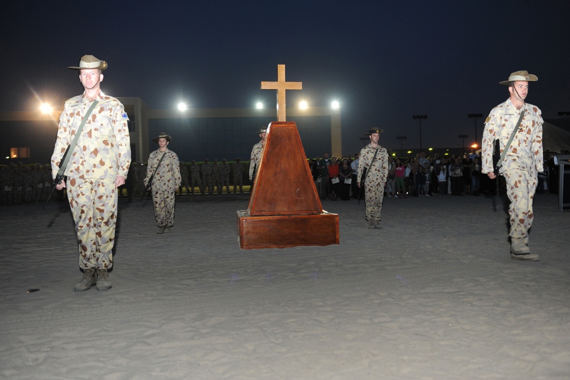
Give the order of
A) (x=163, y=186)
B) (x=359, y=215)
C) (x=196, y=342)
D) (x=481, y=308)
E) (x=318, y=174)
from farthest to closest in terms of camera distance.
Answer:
(x=318, y=174)
(x=359, y=215)
(x=163, y=186)
(x=481, y=308)
(x=196, y=342)

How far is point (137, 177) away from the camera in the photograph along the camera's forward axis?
25781 millimetres

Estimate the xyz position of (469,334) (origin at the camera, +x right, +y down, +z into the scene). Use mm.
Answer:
(1295, 1007, 3855)

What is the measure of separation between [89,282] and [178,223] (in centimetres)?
685

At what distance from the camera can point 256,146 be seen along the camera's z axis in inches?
465

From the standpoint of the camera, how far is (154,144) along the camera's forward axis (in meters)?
50.4

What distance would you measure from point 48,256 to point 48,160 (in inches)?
2031

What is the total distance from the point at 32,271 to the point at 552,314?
560cm

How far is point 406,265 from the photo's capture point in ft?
21.6

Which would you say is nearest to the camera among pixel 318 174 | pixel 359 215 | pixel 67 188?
pixel 67 188

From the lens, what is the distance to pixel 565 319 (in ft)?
13.6

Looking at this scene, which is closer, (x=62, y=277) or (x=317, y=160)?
(x=62, y=277)

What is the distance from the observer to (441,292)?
510cm

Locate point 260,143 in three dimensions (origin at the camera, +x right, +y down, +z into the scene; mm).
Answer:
(-510, -978, 11602)

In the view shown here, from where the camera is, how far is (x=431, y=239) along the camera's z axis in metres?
8.78

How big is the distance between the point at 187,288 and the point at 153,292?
1.10ft

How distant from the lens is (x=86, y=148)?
5.40 meters

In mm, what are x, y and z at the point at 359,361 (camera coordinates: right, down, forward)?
(457, 1052, 3385)

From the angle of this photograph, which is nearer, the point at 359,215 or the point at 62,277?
the point at 62,277

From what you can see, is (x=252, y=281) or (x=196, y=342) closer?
(x=196, y=342)

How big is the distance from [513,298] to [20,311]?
4263 millimetres

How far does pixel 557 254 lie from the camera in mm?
7078

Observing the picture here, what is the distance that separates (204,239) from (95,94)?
4359 millimetres
